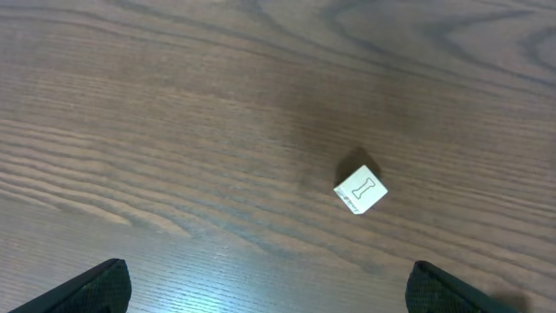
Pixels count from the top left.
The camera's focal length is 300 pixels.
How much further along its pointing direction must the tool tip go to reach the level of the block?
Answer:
Still 15.1 cm.
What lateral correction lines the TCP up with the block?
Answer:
That's 8.1 cm to the right.
